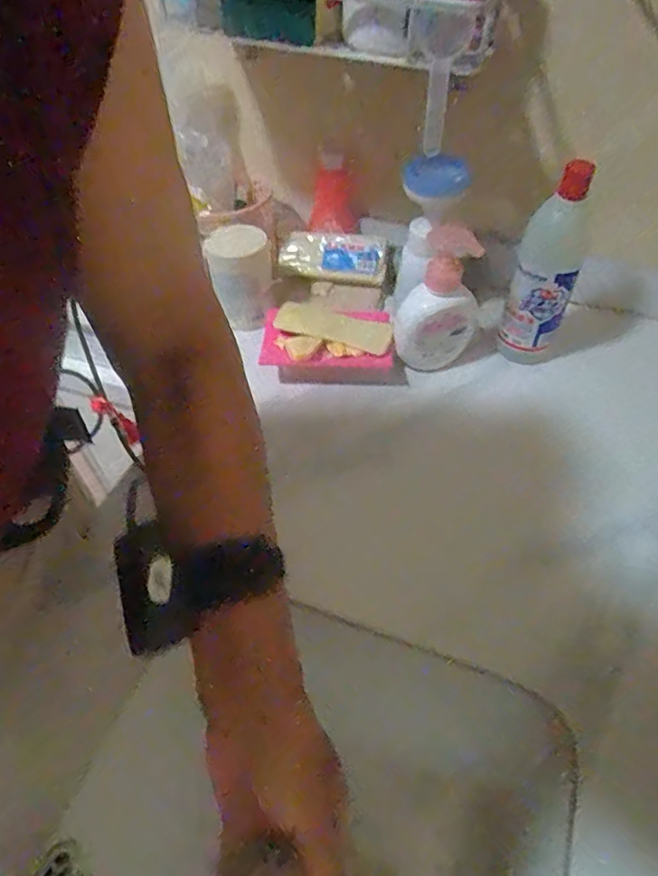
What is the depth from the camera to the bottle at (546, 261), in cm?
56.3
